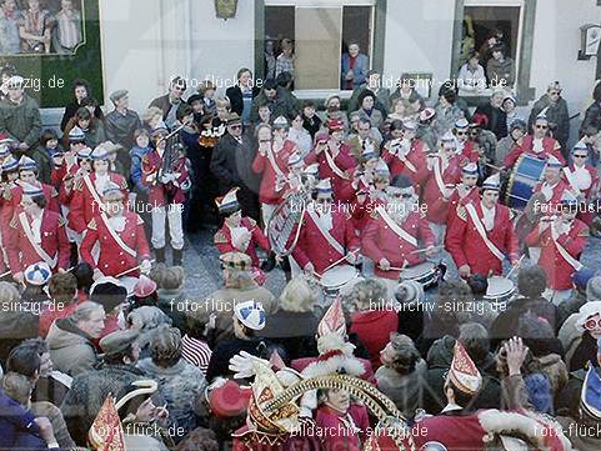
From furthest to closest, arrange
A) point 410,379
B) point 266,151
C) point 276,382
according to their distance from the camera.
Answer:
point 266,151, point 410,379, point 276,382

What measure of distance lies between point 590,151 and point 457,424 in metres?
4.81

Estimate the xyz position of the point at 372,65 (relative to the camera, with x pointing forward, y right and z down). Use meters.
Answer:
(8.15, 0.67, -1.47)

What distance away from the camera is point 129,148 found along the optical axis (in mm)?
7199

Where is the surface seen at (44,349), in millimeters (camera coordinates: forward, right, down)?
(4070, -1188, 574)

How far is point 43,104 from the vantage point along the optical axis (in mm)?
7685

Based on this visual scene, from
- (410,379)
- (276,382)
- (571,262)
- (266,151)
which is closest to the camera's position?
(276,382)

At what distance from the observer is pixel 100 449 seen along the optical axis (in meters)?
3.35

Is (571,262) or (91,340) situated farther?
(571,262)

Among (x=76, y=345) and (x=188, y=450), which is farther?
(x=76, y=345)

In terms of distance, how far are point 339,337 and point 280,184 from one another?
293 cm

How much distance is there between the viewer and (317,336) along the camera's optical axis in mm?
4539

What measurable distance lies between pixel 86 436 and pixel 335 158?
3847mm

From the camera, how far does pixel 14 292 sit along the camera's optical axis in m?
4.94

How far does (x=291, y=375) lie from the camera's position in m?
3.80

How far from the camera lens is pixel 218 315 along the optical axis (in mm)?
4891

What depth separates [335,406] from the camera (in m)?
3.95

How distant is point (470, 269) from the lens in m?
6.18

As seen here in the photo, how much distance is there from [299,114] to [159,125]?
126cm

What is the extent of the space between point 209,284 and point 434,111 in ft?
8.37

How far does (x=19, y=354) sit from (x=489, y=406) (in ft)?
6.99

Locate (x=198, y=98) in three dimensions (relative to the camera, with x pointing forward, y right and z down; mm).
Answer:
(7492, -872, -1085)
